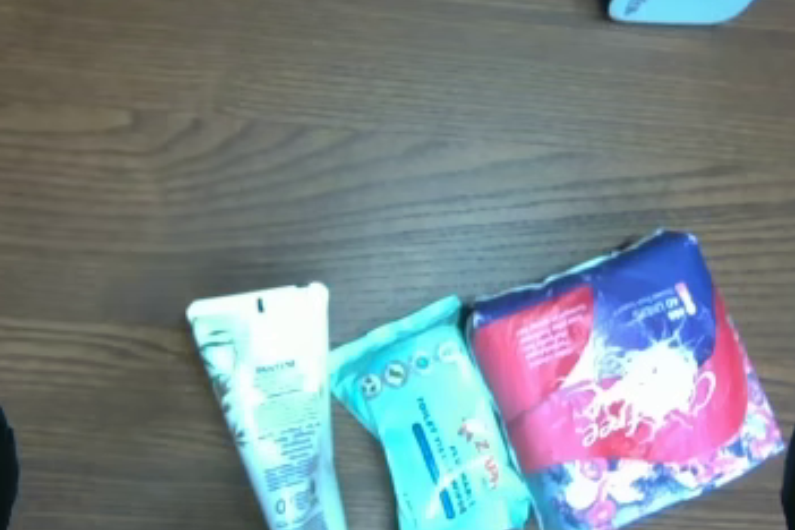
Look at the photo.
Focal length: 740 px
Query: Could you work out how far sideways the hand has to go to line up with the tube at 261,329? Report lengths in centimetres.
Result: left: 6.7 centimetres
Query: Could you work out how far sideways the hand has to go to line up with the teal packet at 408,383? Report lengths in centimetres.
Result: right: 1.0 centimetres
Query: Depth reading at the tube at 261,329? Report lengths in centimetres.
Result: 38.4 centimetres
Query: How far in the gripper's pointing direction does the teal packet at 408,383 lie beyond the fingertips? Report lengths in centimetres.
Result: 23.1 centimetres
